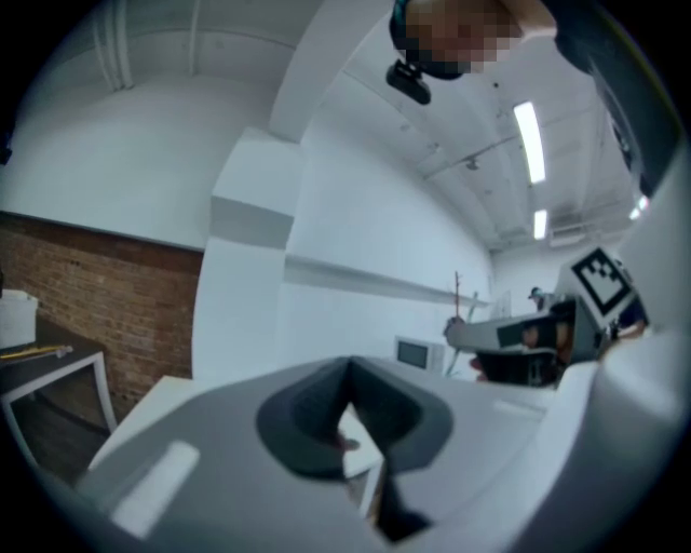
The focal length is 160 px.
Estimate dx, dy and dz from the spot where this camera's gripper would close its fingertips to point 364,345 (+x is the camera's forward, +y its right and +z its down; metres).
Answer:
(1.139, 0.123, 0.515)

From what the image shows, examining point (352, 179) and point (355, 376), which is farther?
point (352, 179)

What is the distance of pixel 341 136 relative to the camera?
51.58 inches

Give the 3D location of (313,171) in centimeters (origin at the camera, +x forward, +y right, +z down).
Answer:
(106.7, -25.4, -76.5)

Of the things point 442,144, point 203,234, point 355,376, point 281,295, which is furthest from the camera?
point 442,144

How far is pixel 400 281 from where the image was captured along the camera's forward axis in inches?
54.93

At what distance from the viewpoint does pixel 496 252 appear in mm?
4129

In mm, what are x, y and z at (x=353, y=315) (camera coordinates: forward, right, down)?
(1237, 42, 319)

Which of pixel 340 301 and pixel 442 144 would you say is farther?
pixel 442 144

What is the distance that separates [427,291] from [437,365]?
112.1cm

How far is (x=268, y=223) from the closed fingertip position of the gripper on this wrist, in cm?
79.9

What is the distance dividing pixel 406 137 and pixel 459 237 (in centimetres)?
187.0

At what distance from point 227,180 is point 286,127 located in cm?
47.2

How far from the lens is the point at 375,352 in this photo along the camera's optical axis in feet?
4.247

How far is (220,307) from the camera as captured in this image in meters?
0.646

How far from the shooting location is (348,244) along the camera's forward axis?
1.128m

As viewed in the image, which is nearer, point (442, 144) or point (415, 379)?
point (415, 379)

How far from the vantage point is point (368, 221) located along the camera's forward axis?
4.202 feet

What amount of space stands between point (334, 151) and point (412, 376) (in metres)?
1.612

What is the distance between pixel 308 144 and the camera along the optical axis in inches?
40.38

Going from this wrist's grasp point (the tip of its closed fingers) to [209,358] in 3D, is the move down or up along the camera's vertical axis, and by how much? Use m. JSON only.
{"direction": "down", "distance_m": 0.336}

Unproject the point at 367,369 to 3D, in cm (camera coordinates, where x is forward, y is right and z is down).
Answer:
(9.1, 1.2, 5.8)

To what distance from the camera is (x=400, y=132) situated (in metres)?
1.510

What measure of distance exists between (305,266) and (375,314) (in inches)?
28.08

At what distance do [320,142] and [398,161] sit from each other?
1.166 m

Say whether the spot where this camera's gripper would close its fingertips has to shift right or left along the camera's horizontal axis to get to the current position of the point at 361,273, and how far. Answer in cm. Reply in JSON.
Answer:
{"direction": "right", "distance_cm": 9.5}

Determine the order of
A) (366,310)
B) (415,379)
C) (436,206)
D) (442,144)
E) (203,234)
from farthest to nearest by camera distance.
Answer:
(436,206) → (442,144) → (366,310) → (203,234) → (415,379)
